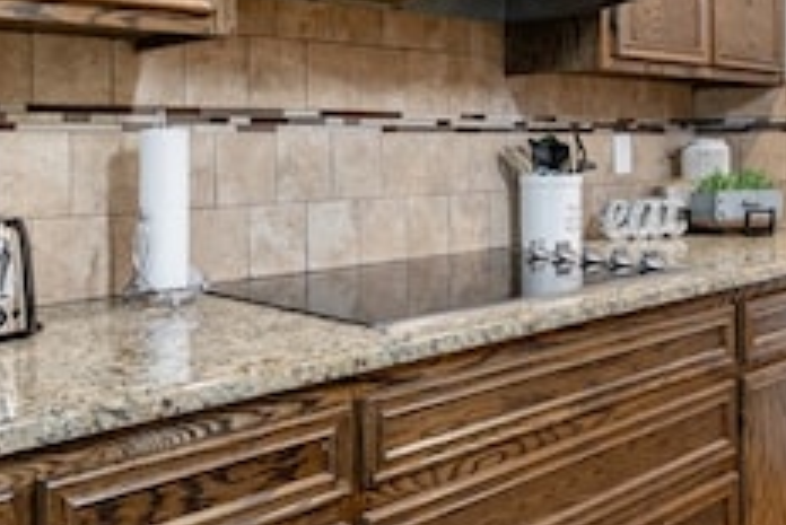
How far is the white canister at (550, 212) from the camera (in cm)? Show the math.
Edge pixels: (550, 172), (550, 251)
True size ≈ 19.0 cm
Size in the image = 251 − 172 = 79 px
Focal length ≈ 1060 px
Distance from the camera = focal length × true size / size in the image = 1060 × 19.0 / 79 = 254.9 cm
